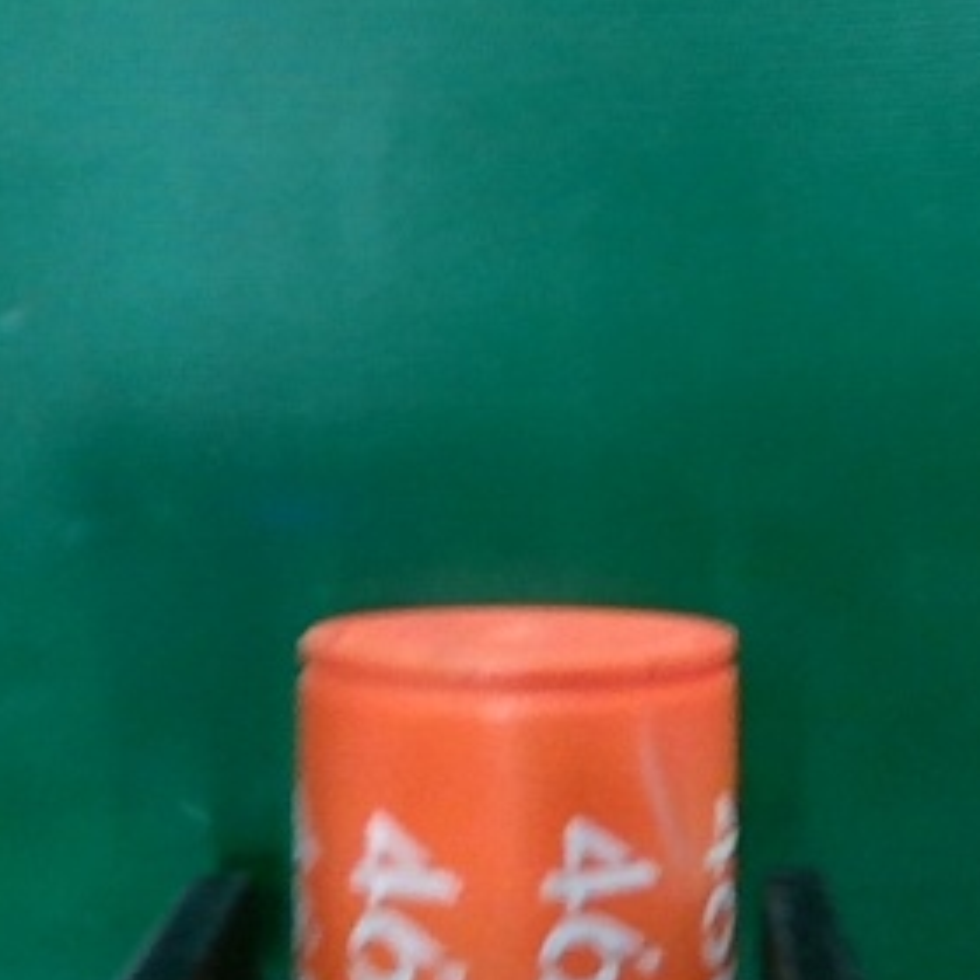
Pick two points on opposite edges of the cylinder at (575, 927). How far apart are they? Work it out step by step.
Real size ≈ 4.5 cm
Edge pixels: (299, 927), (733, 927)
Size in the image = 733 - 299 = 434 px
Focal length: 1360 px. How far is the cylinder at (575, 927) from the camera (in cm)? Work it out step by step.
Distance from the camera = focal length · real size / size in the image = 1360 · 4.5 / 434 = 14.1 cm
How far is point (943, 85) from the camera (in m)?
0.172
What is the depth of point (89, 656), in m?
0.159
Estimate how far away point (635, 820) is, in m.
0.133
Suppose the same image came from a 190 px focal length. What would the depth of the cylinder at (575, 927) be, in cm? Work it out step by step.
Distance from the camera = focal length · real size / size in the image = 190 · 4.5 / 434 = 2.0 cm
